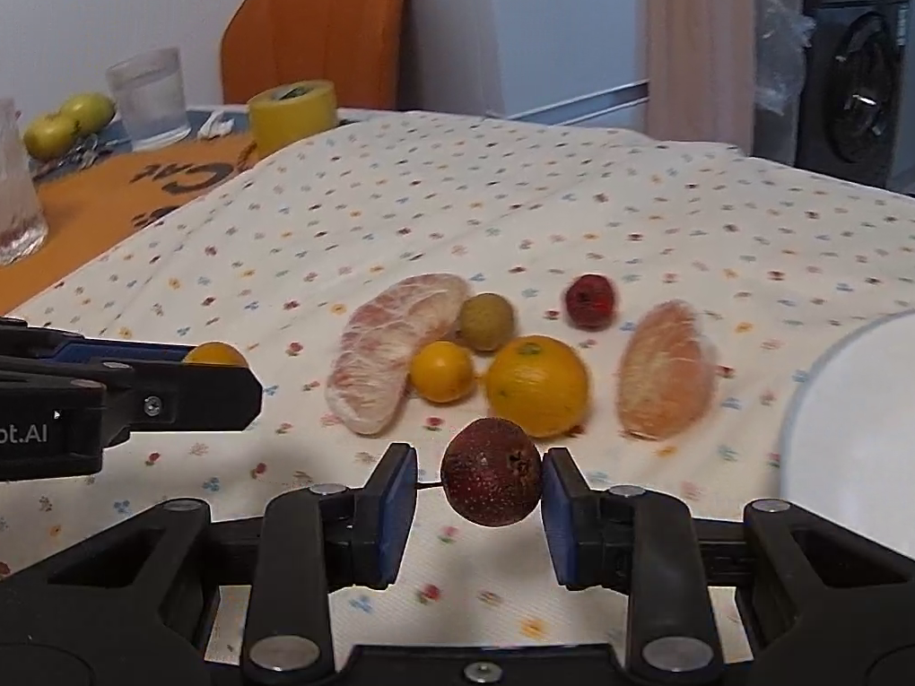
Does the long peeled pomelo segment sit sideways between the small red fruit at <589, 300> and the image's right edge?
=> no
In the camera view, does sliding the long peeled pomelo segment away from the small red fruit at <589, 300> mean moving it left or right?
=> left
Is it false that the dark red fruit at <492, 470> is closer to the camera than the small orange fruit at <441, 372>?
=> no
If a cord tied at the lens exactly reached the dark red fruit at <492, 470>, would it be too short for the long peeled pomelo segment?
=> yes
